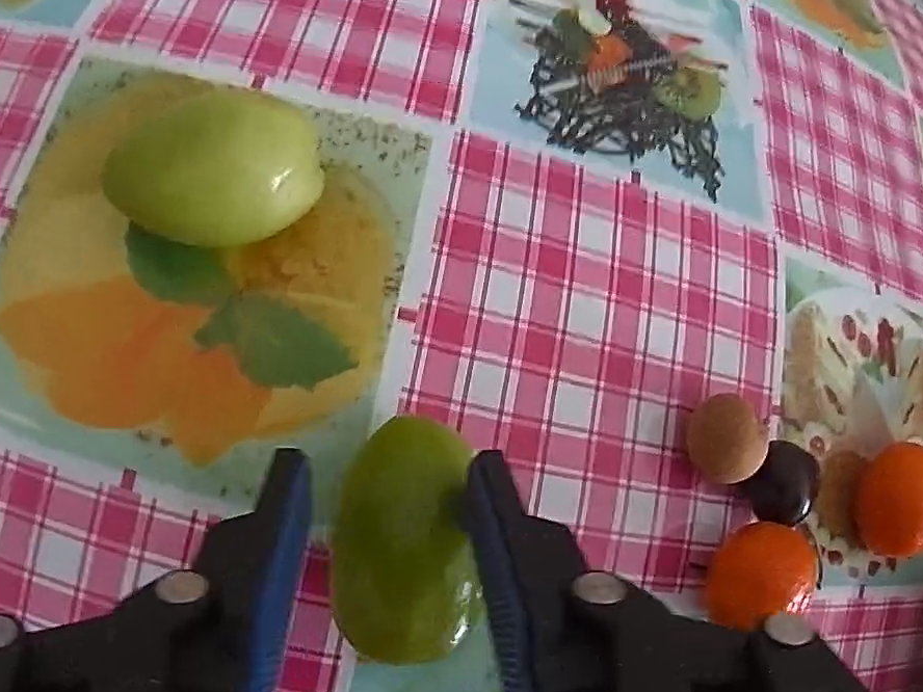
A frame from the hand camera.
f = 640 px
How wide is the pale green fruit seen at (x=213, y=168), so I know how far to open the claw? Use centimeters. Round it. Leave out the unit.
5
How far does the long green fruit seen at (x=406, y=552) lie from the point of view of this shot? Use centimeters. Round it. Leave out the unit.
12
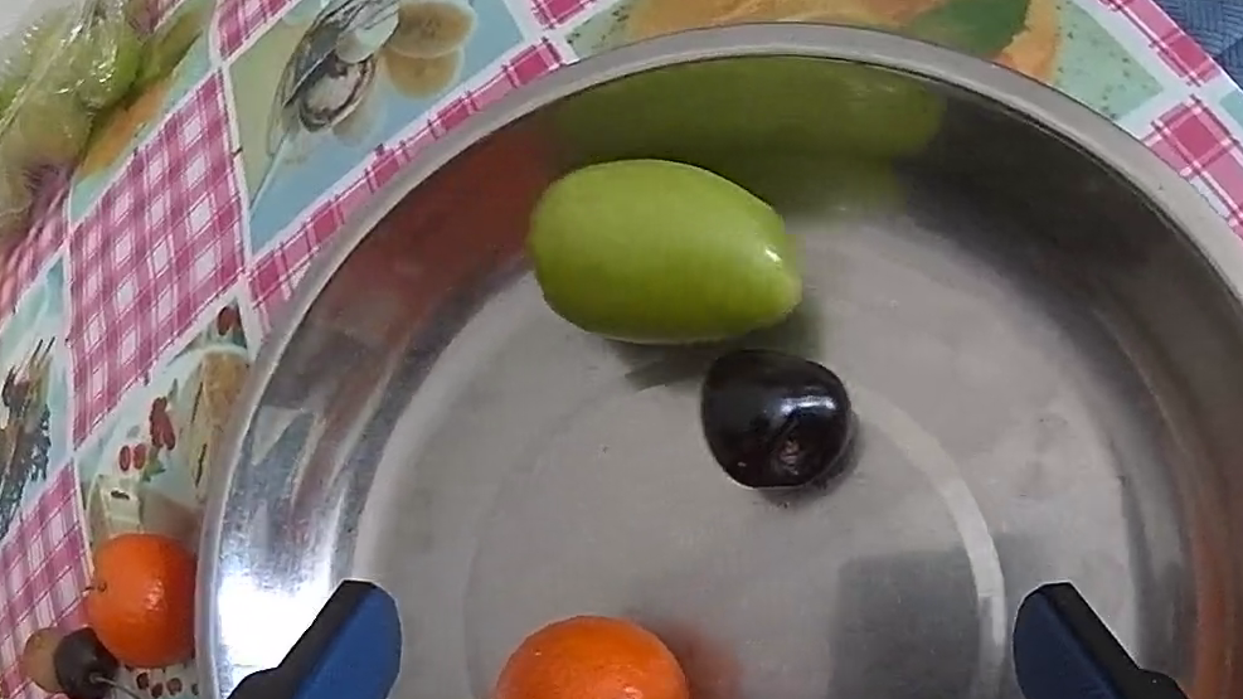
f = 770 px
How wide is the dark plum, so I know how far to open the claw? Use centimeters. Round it. Leave out the unit.
3
How far does the dark plum lie from the point of view of this shot? Use centimeters. Round it. Leave out the unit.
13
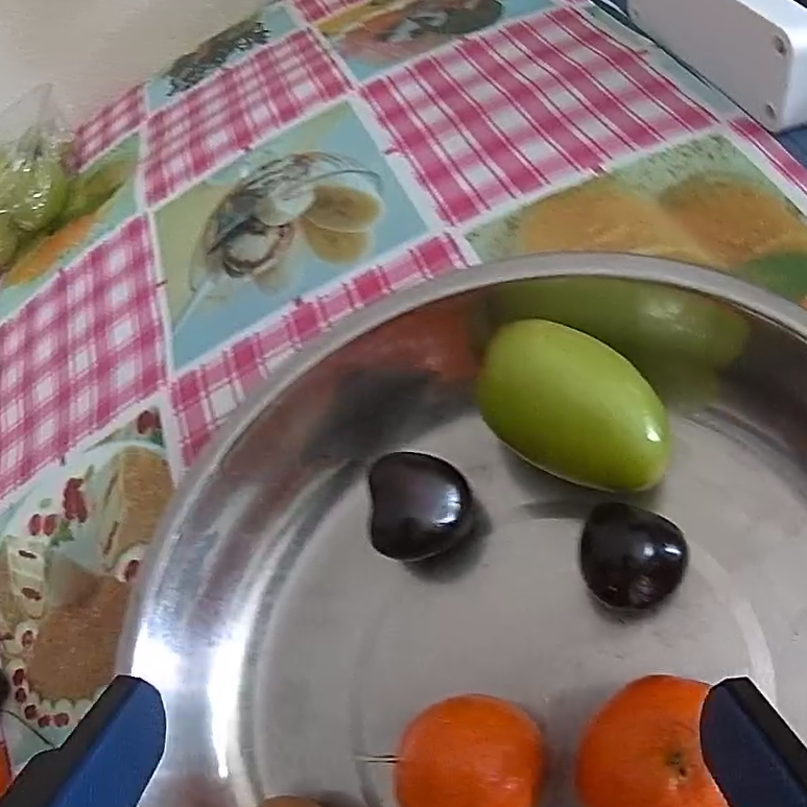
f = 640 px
How wide is the green oblong fruit, so I know how far to open the claw? Use centimeters. Round it. Leave out the unit.
4
How far does the green oblong fruit lie from the point of view of this shot? Use centimeters. Round it. Leave out the unit.
15
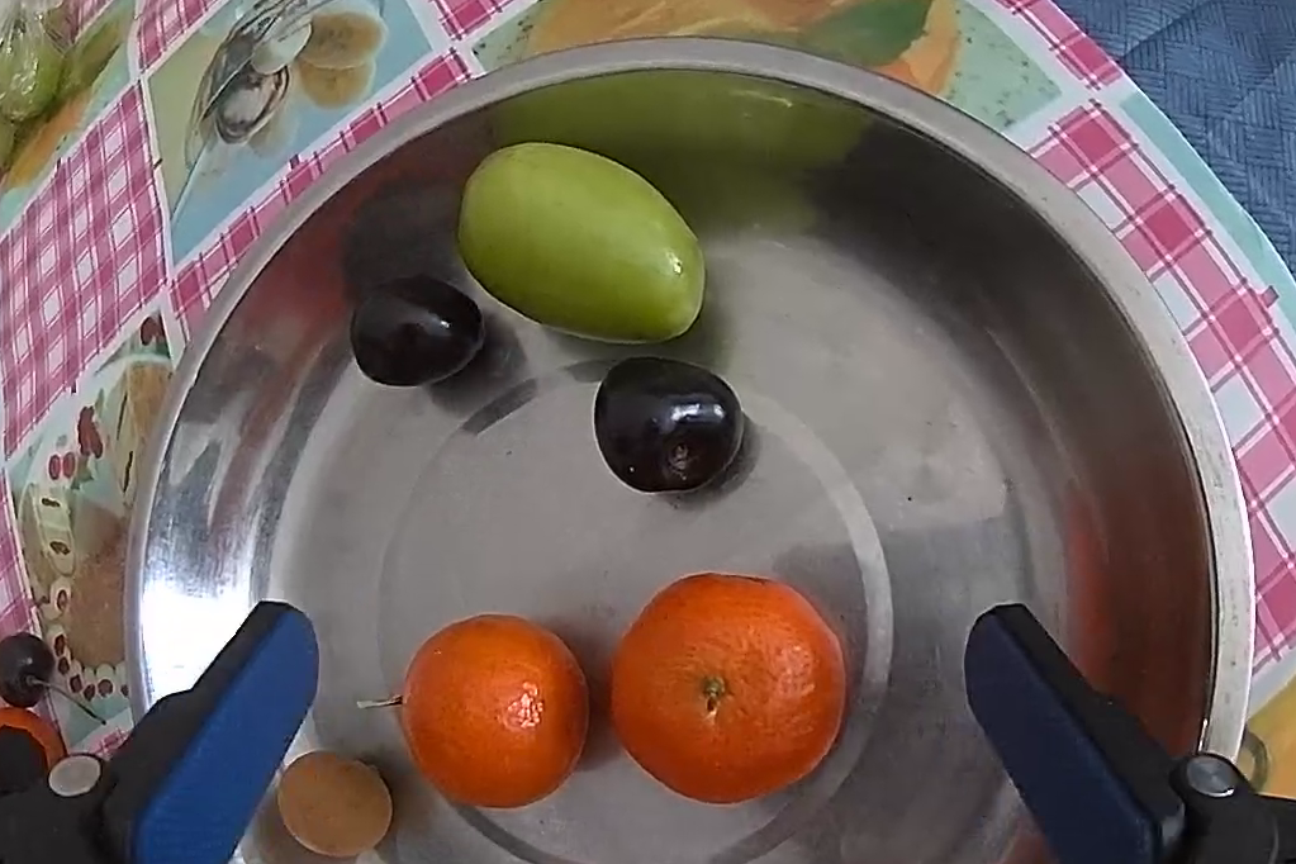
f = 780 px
How wide is the green mango, so I know how far to open the claw? Use centimeters. Round it. Leave out the unit.
4
How far does the small brown fruit lie from the point of view of this shot? Use centimeters. Round it. Leave out the unit.
14
